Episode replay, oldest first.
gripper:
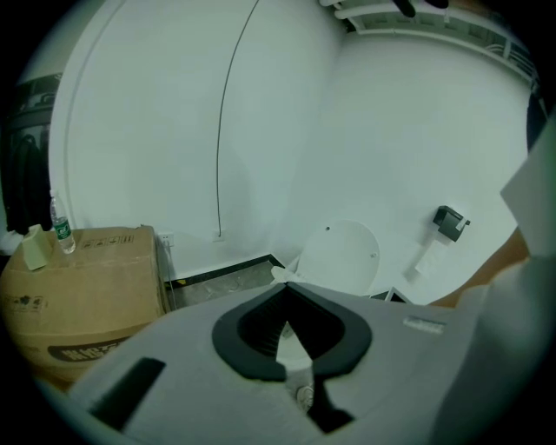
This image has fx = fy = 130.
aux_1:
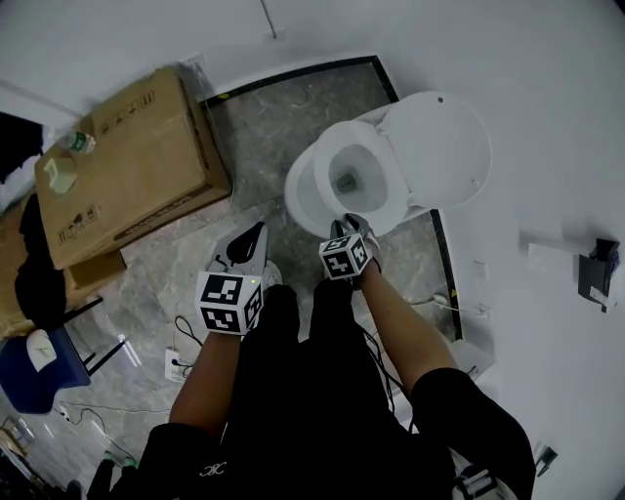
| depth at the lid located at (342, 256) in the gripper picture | 589 millimetres. |
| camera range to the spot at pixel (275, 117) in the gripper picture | 708 millimetres. |
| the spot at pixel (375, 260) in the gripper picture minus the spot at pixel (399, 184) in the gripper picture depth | -108 millimetres. |
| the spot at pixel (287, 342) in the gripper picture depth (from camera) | 608 millimetres. |
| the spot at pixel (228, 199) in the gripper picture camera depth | 787 millimetres. |
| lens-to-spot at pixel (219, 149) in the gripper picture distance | 607 millimetres. |
